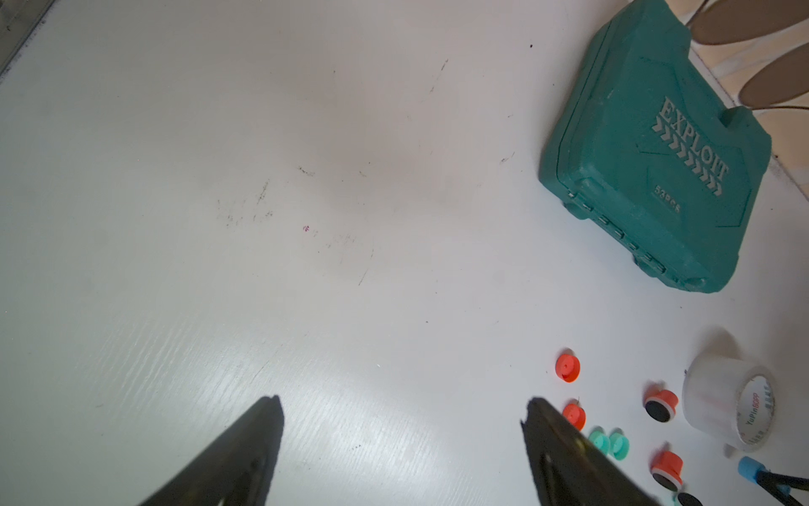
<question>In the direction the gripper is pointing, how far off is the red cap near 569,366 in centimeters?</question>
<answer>15.7 centimeters</answer>
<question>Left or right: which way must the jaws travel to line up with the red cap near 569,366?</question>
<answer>Right</answer>
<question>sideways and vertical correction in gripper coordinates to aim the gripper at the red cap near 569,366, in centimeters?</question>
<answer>Right: 17.8 centimeters, down: 15.1 centimeters</answer>
